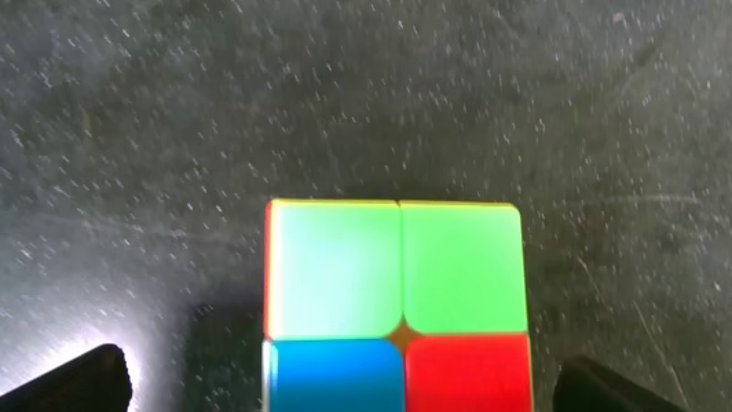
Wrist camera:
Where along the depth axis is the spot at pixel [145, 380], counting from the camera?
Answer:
It's roughly 0.119 metres from the lens.
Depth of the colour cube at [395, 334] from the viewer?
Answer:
It's 0.081 metres away.
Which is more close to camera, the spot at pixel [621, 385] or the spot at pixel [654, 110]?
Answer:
Closer: the spot at pixel [621, 385]
